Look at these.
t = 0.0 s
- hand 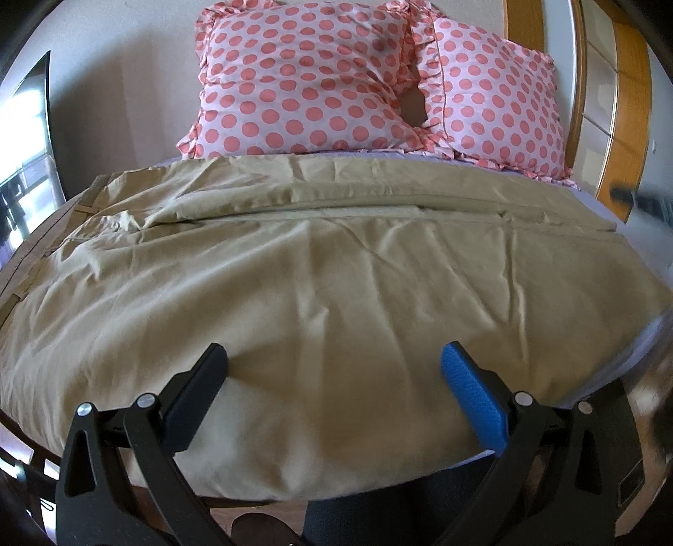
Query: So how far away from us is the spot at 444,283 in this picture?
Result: 15.8 cm
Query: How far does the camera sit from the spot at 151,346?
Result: 11.0 cm
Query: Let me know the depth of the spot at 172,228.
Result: 19.7 cm
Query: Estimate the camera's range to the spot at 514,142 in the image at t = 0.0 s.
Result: 38.3 cm
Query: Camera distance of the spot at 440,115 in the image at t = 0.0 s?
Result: 43.5 cm
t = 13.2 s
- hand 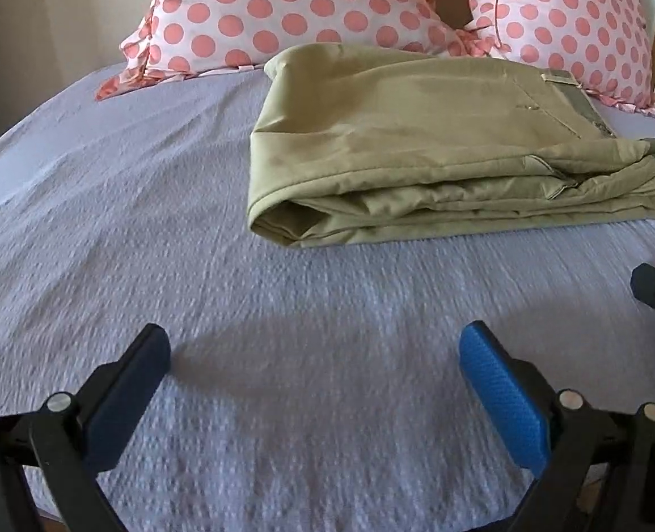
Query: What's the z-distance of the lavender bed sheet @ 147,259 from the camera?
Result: 14.5 cm
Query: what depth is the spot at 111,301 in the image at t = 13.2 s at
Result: 12.8 cm
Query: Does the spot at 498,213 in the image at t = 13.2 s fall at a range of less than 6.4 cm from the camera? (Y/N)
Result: N
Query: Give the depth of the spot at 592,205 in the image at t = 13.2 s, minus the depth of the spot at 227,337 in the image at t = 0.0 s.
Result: 4.2 cm
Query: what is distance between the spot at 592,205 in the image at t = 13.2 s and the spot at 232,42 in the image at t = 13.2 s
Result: 37.9 cm
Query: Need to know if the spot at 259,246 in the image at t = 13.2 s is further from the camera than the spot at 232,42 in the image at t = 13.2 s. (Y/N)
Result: N
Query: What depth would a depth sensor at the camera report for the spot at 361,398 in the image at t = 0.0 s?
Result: 10.2 cm
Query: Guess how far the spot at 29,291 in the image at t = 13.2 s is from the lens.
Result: 12.4 cm
